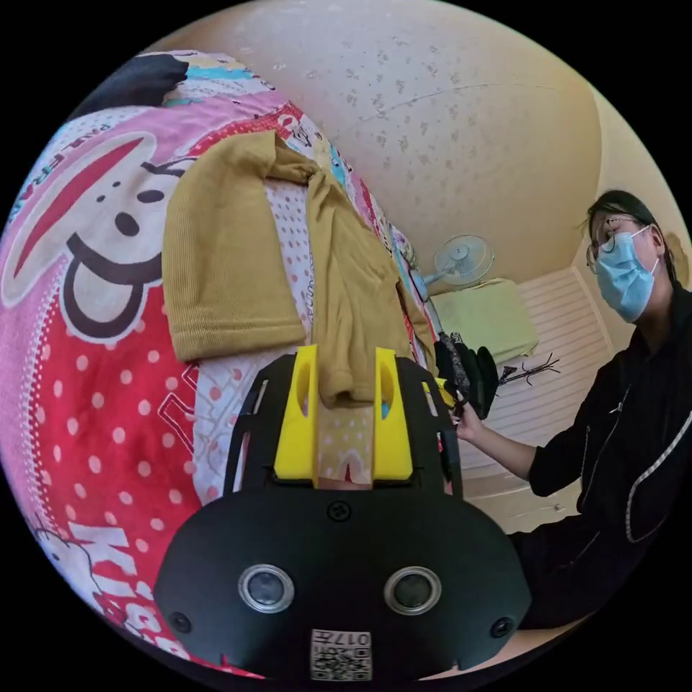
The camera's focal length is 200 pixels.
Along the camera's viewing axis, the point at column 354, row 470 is 216 millimetres out.
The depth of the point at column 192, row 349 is 101 millimetres.
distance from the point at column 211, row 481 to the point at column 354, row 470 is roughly 163 millimetres
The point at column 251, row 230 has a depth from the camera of 164 millimetres.
